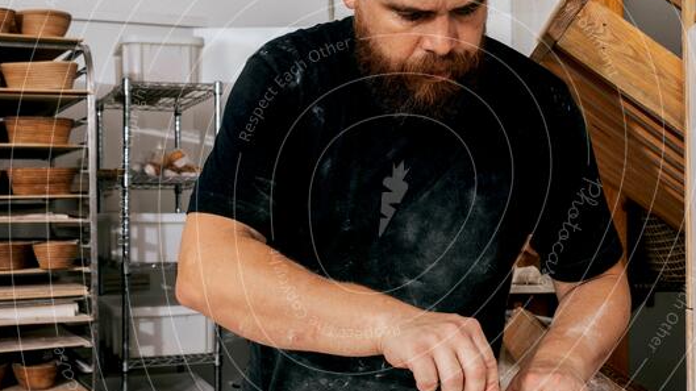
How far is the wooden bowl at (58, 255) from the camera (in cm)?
213.5
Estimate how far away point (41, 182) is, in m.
2.094
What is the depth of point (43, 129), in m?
2.115
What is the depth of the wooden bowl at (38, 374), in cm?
217.0
